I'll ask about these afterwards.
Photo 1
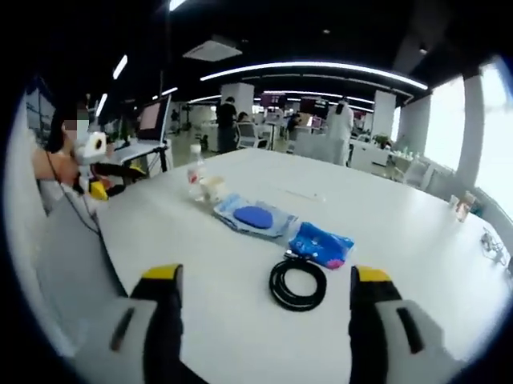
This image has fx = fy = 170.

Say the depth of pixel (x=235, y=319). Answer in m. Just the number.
0.200
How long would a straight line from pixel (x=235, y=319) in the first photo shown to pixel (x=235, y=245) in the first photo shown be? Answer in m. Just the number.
0.174
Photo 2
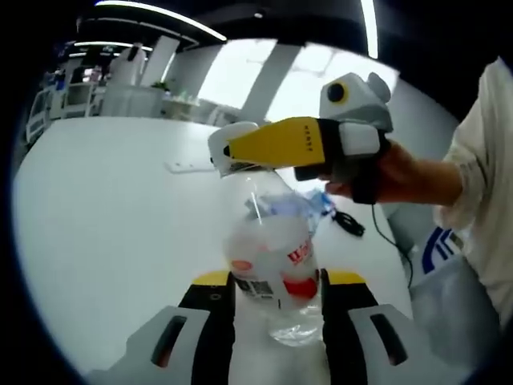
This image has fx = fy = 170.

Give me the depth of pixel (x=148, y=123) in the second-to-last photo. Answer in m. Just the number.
0.708
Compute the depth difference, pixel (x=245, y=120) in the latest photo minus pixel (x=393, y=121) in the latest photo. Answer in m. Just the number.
1.136
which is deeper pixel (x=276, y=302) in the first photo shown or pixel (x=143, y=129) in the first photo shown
pixel (x=143, y=129) in the first photo shown
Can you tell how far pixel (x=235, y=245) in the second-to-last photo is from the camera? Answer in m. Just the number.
0.355
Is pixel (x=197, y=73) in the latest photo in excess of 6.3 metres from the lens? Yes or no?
no
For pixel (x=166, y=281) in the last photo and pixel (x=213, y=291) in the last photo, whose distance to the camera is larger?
pixel (x=166, y=281) in the last photo
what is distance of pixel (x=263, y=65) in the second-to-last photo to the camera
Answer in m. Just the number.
3.548
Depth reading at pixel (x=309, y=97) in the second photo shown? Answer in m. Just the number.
2.350
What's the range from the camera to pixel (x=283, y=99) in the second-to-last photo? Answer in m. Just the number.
3.324
